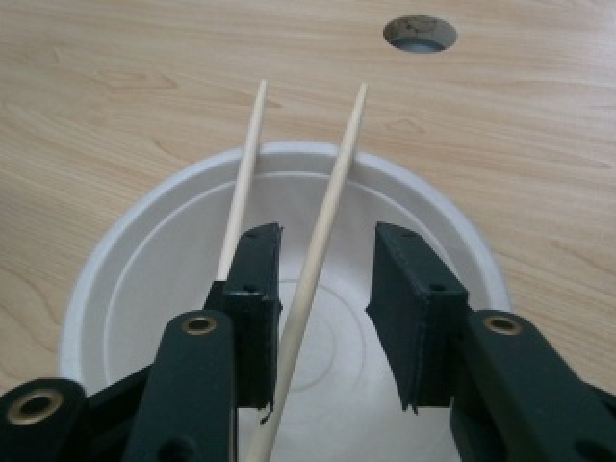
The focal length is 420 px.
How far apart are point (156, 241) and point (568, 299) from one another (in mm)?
167

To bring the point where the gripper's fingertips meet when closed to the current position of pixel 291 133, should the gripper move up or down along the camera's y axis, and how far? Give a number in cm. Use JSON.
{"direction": "up", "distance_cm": 6.2}

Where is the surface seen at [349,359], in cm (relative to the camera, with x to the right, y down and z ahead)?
(1.6, 5.0, 16.4)

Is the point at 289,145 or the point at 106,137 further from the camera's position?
the point at 106,137

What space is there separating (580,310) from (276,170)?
136 millimetres

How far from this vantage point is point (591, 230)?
196 millimetres

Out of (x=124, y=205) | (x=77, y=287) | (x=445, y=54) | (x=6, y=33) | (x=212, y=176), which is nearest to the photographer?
(x=77, y=287)

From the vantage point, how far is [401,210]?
0.509 ft

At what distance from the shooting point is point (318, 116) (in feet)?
0.81

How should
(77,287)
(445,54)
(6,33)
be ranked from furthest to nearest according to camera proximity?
(6,33), (445,54), (77,287)

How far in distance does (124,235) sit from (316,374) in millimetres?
88

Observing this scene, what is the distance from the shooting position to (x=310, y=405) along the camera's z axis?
0.507ft

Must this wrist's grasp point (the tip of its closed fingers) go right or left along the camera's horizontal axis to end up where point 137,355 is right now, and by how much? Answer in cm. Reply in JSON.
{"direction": "left", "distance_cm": 6.2}

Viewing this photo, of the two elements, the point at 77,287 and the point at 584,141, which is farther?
the point at 584,141

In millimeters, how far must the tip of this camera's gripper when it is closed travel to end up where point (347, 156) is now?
54

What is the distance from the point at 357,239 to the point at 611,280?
110 millimetres

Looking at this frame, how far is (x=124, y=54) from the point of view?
29.7cm

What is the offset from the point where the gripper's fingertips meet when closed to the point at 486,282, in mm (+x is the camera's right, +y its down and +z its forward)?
(49, 9, 15)

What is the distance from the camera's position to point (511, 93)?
0.838ft

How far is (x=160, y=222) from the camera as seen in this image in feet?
0.51

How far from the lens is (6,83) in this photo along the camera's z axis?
28.2cm

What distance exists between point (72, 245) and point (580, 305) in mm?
229

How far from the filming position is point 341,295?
17.7cm

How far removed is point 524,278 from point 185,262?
0.14 meters

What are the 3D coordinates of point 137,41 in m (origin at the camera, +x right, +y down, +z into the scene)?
(-0.128, -0.142, 0.307)

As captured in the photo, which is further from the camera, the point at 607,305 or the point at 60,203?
the point at 60,203

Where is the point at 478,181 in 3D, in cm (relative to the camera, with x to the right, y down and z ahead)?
(8.6, -2.5, 21.5)
